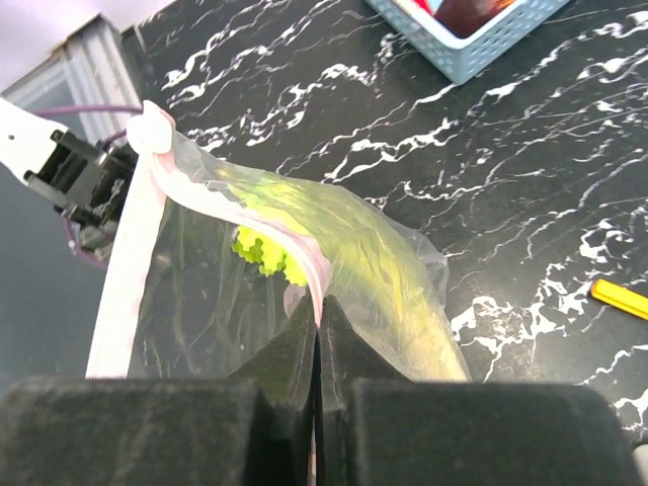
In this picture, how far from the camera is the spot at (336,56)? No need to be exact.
around 54 cm

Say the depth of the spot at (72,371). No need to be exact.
around 52 cm

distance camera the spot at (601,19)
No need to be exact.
around 46 cm

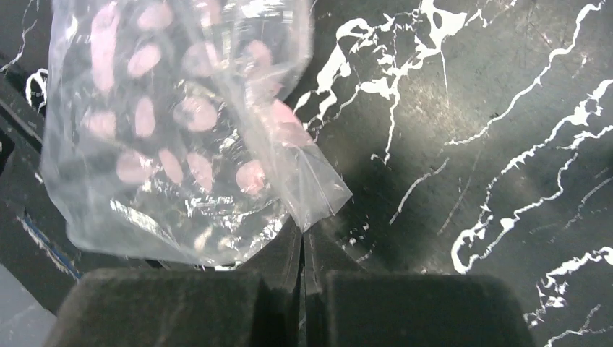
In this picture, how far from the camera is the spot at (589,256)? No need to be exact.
around 18 cm

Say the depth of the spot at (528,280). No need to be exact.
around 19 cm

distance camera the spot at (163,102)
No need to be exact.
around 23 cm

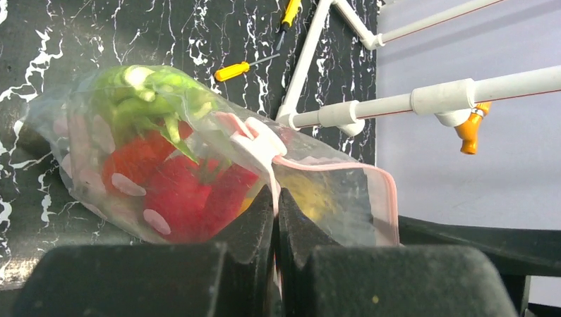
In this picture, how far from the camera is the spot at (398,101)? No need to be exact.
around 39 cm

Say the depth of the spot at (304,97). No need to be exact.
around 63 cm

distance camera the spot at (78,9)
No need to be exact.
around 36 cm

